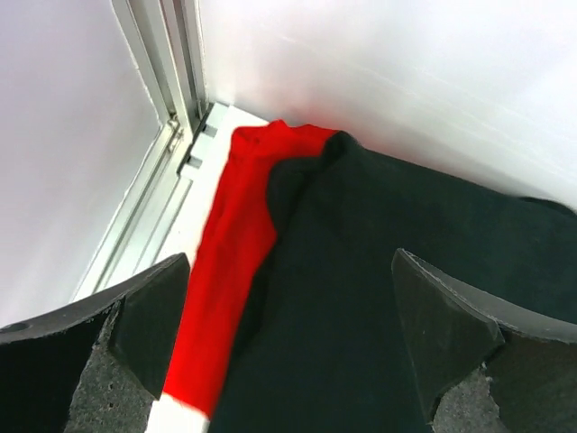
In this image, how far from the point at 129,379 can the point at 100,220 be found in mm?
189

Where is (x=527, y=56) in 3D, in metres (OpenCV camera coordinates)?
(0.099, -0.069, 0.148)

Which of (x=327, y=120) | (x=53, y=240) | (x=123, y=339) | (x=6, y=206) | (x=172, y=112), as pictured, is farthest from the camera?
(x=172, y=112)

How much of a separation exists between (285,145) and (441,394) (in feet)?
0.625

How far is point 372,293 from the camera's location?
244 millimetres

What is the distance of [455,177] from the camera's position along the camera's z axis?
0.862 ft

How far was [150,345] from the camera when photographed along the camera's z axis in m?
0.109

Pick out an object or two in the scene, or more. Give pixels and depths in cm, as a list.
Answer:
- black t-shirt (347, 262): 24.6 cm
- red t-shirt (230, 261): 24.5 cm

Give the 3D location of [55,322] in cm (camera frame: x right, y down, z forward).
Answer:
(-5.4, 2.4, 7.9)

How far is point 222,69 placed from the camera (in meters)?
0.249

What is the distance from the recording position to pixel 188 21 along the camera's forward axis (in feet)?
0.673

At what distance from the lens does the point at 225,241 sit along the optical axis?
243 mm

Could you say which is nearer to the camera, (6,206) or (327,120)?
(6,206)

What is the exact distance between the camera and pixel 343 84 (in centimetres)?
21.4

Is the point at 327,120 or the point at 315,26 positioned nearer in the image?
the point at 315,26

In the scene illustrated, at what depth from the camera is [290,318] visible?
0.763 feet

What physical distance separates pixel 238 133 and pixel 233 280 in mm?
105

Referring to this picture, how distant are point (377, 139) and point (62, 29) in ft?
0.636
